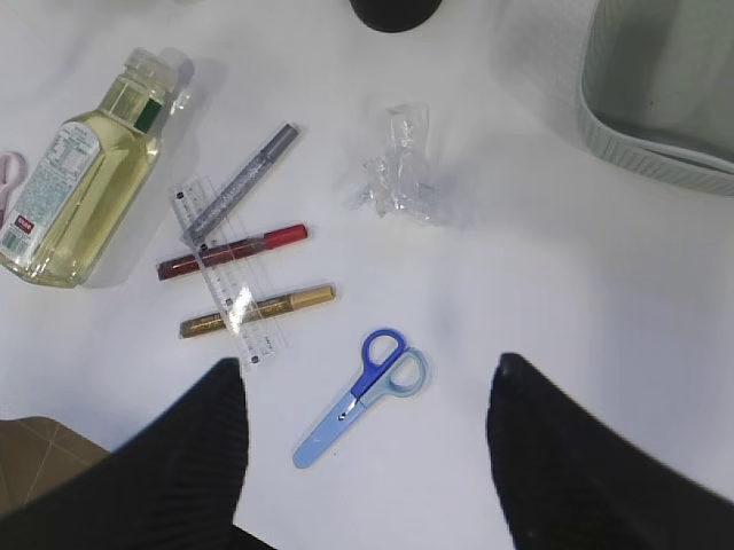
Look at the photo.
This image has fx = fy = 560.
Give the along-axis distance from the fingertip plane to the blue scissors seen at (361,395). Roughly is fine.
~24 cm

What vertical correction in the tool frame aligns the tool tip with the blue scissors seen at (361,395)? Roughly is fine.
20 cm down

